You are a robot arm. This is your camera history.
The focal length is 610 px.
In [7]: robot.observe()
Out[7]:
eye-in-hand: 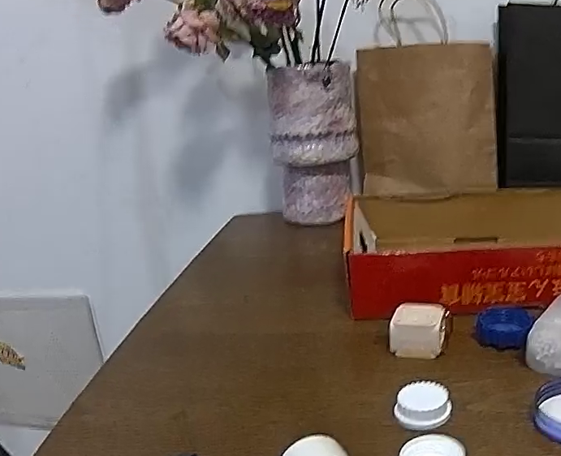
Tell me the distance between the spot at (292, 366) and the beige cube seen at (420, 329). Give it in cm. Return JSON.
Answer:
{"value_cm": 11.6}
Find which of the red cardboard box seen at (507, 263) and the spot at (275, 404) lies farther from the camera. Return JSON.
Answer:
{"value": "red cardboard box seen at (507, 263)"}
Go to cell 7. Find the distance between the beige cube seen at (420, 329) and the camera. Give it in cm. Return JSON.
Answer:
{"value_cm": 49.7}
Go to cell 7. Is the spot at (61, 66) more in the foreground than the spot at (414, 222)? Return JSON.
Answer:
{"value": false}
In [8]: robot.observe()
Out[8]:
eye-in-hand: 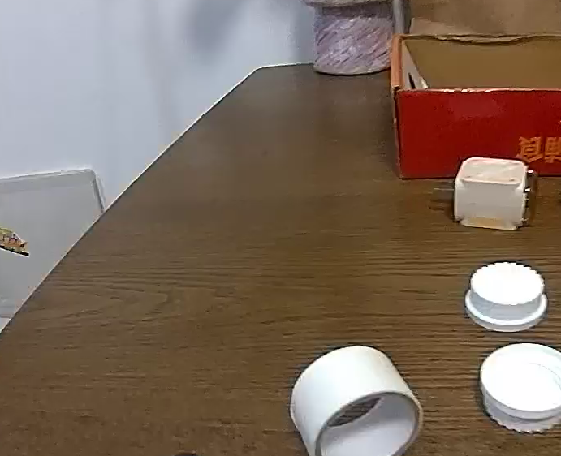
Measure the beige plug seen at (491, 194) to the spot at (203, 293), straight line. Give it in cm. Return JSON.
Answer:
{"value_cm": 18.4}
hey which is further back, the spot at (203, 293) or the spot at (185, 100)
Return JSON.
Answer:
{"value": "spot at (185, 100)"}
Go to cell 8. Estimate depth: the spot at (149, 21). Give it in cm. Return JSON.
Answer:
{"value_cm": 91.4}
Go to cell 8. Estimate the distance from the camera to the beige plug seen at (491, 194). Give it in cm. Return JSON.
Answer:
{"value_cm": 35.8}
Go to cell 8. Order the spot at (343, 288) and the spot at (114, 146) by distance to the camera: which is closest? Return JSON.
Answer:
{"value": "spot at (343, 288)"}
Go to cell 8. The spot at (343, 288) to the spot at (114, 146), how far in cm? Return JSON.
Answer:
{"value_cm": 79.5}
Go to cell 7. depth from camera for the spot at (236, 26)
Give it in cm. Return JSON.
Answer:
{"value_cm": 87.1}
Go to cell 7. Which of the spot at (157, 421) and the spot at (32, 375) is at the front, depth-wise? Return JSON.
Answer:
{"value": "spot at (157, 421)"}
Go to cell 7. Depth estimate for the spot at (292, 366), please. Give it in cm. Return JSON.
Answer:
{"value_cm": 52.1}
